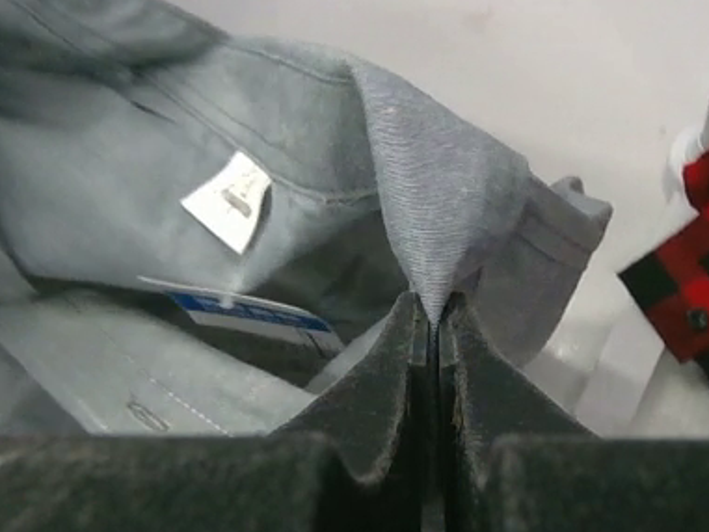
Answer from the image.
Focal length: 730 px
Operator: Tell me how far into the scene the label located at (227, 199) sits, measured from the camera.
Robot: 0.195 m.
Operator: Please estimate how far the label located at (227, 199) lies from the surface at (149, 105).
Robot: 0.035 m.
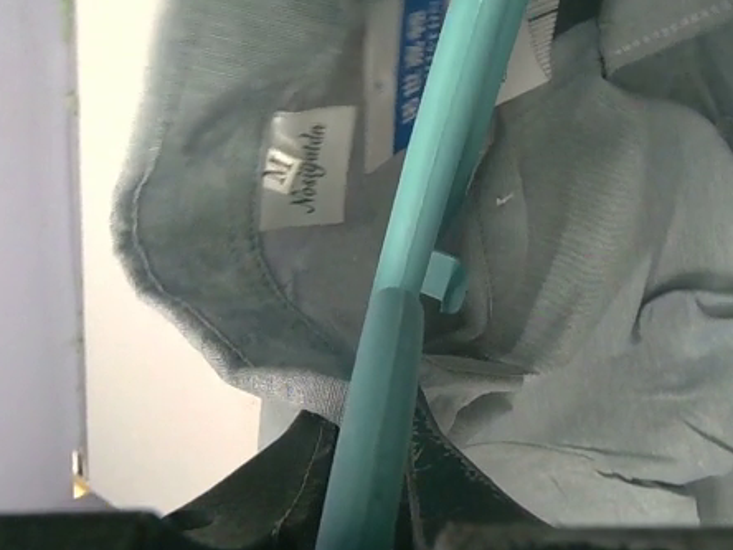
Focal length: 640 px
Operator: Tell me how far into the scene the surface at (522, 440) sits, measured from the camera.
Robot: 0.325 m.
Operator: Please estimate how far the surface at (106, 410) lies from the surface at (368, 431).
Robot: 0.625 m.
